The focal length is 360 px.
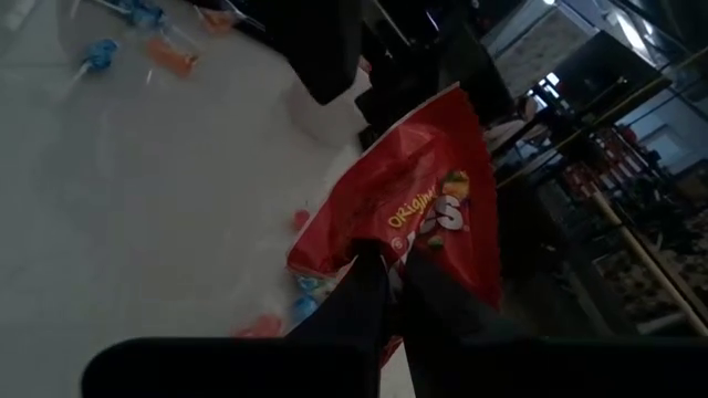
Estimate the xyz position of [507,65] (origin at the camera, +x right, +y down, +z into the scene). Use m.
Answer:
(1.995, -1.798, 4.758)

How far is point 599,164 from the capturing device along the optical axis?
2.506 meters

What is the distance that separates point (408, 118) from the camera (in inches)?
4.29

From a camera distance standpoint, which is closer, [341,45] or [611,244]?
[341,45]

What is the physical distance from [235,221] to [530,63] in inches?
206.75

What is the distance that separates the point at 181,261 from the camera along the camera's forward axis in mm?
264

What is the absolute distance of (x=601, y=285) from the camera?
2.202m

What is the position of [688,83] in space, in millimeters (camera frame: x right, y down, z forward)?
(3047, -1080, 3279)

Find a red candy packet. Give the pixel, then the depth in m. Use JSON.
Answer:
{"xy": [426, 216], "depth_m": 0.098}

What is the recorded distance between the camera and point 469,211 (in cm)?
10.8

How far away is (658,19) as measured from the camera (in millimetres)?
3628

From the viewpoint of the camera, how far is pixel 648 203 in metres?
2.311

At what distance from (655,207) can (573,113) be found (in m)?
0.794

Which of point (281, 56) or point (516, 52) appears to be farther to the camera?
point (516, 52)

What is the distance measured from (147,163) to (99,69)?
0.103 m

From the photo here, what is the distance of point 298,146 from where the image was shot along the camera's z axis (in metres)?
0.446

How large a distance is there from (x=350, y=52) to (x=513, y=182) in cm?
230.9

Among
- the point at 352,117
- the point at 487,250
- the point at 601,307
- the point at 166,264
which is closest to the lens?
the point at 487,250
